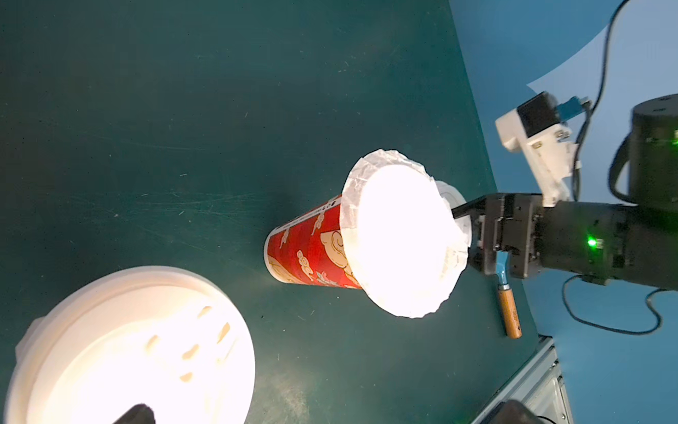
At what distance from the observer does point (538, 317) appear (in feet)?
2.260

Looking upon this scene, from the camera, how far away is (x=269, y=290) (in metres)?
0.352

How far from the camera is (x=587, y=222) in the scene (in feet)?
0.898

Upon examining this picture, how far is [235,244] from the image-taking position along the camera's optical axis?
1.104ft

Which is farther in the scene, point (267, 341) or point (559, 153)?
point (267, 341)

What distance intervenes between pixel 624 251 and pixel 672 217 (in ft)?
0.118

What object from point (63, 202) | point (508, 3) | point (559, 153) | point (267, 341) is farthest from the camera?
point (508, 3)

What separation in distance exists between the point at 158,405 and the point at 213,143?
0.251m

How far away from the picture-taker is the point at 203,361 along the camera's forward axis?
143 mm

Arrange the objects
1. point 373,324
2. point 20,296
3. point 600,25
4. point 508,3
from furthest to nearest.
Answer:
point 508,3 → point 600,25 → point 373,324 → point 20,296

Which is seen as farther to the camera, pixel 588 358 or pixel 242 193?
pixel 588 358

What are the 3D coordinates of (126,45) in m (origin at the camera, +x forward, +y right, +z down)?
(0.302, -0.192, -0.140)

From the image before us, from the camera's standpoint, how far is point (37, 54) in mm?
261

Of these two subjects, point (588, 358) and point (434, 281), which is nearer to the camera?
point (434, 281)

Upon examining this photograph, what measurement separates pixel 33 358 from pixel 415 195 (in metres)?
0.217

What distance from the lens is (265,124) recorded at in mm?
377

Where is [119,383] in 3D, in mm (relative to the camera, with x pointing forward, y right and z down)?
(125, -82, 60)

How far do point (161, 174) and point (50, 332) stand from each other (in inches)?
8.09

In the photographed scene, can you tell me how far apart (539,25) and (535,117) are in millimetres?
390

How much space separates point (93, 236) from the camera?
10.50 inches

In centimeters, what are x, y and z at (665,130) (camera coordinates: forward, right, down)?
(20.8, 19.0, -4.5)

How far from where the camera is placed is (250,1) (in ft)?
1.274

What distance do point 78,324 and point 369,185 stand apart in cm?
16.6
